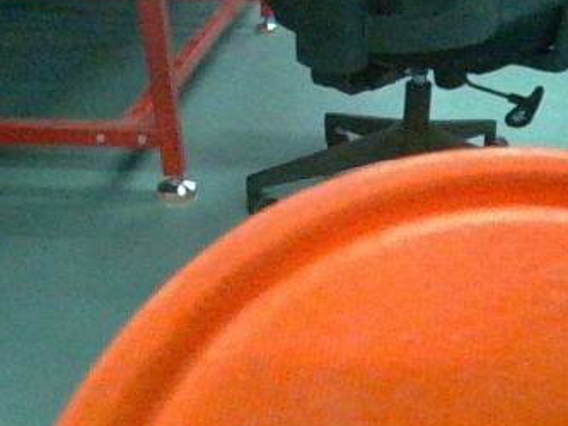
Question: Depth reading at the smooth orange round disc at (478,401)?
A) 8.2 centimeters
B) 4.8 centimeters
Answer: A

Question: Tell me the distance between the camera and the point at (473,14).
A) 93.8 centimeters
B) 193.9 centimeters
Answer: A

Question: The point at (132,186) vs the point at (133,329): is the first one nearer the camera?
A) Yes
B) No
Answer: B

Question: What's the z-distance of the point at (306,249) from the camera?
A) 2.7 centimeters
B) 5.1 centimeters
C) 1.4 centimeters
D) 9.6 centimeters
Answer: D

Question: what is distance of the point at (413,106) to the camera
A) 76.7 centimeters
B) 212.2 centimeters
C) 127.6 centimeters
Answer: C

